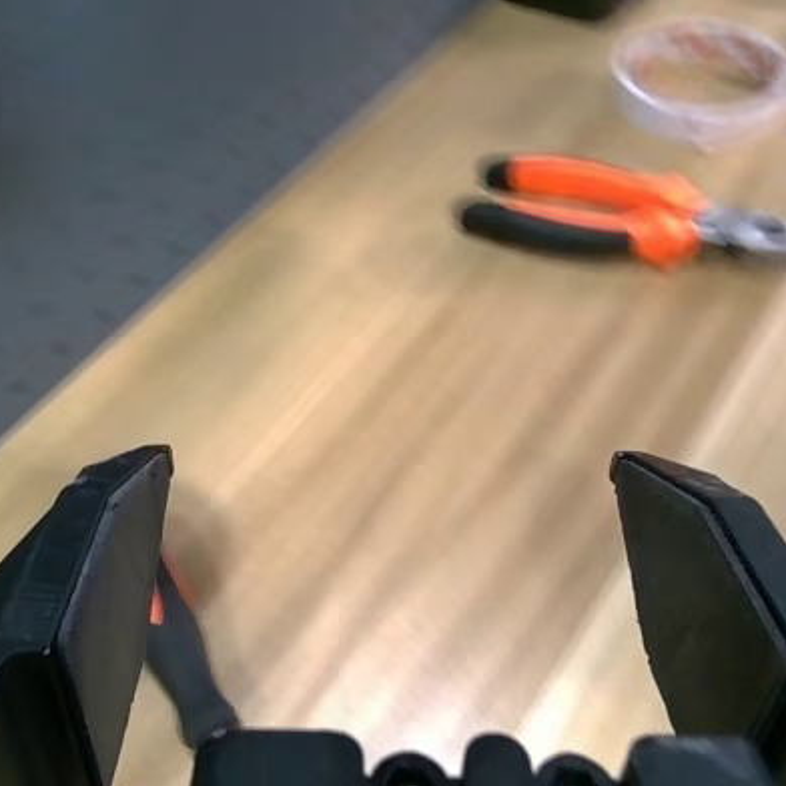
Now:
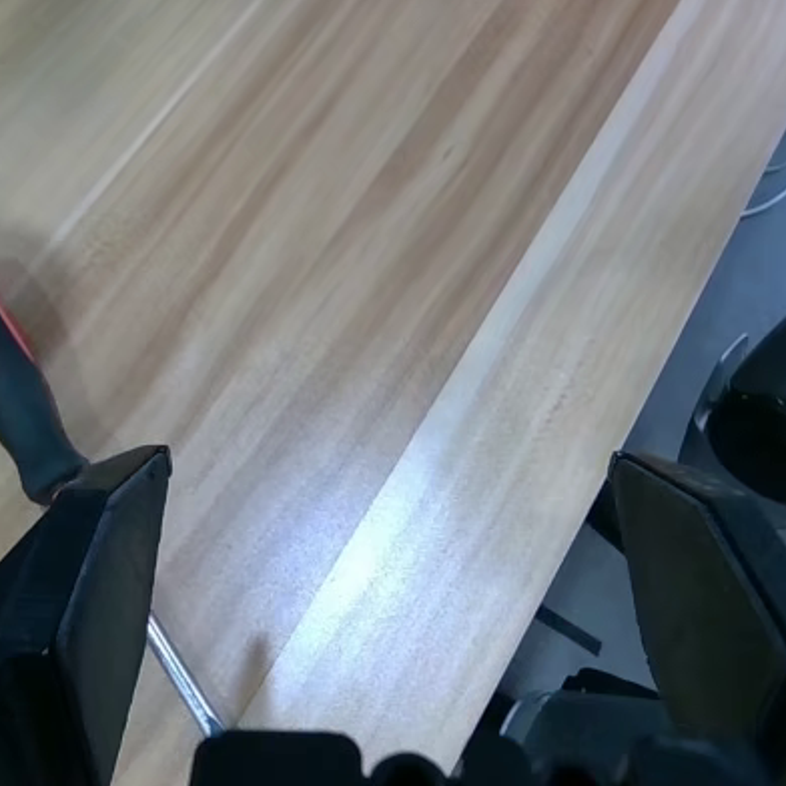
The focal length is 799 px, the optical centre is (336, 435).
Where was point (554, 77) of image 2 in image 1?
[655, 382]
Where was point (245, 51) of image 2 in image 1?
[386, 345]
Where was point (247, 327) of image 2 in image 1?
[381, 593]
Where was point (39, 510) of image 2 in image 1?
[187, 751]
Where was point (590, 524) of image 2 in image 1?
hidden
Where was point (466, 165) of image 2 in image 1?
[578, 457]
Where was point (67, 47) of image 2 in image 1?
[237, 334]
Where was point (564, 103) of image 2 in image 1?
[665, 406]
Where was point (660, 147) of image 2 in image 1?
[754, 450]
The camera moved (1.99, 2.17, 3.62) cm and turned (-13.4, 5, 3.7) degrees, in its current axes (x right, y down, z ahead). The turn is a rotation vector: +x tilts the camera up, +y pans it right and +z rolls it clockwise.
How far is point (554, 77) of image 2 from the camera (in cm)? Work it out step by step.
Same point in image 1: (655, 382)
Lens distortion: small
Corrected for the turn = (655, 382) rotated by (13.4, -5, -3.7) degrees = (579, 173)
Disparity in y = 173 − 77 = 96 px
Pixels from centre = 173 − 435 = -262 px
Depth = (focal length × move down − pixels from centre × move ahead) / disparity = (799 × 2.17 − (-262) × 3.62) / 96 = (1733.83 − (-948.44)) / 96 = 2682.27 / 96 = 27.9 cm
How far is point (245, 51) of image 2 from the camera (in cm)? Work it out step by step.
Same point in image 1: (386, 345)
Lens distortion: small
Corrected for the turn = (386, 345) rotated by (13.4, -5, -3.7) degrees = (304, 146)
Disparity in y = 146 − 51 = 95 px
Pixels from centre = 146 − 435 = -289 px
Depth = (focal length × move down − pixels from centre × move ahead) / disparity = (799 × 2.17 − (-289) × 3.62) / 95 = (1733.83 − (-1046.18)) / 95 = 2780.01 / 95 = 29.3 cm
